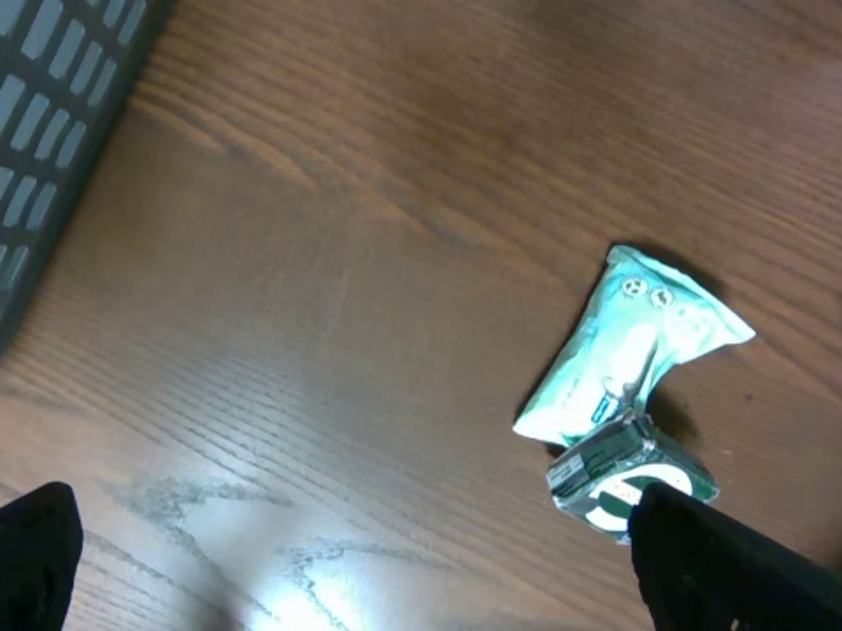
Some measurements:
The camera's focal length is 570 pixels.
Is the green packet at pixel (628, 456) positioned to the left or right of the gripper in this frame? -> right
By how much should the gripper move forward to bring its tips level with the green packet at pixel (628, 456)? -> 15.8 cm
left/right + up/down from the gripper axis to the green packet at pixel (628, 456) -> right by 14.3 cm, down by 11.9 cm
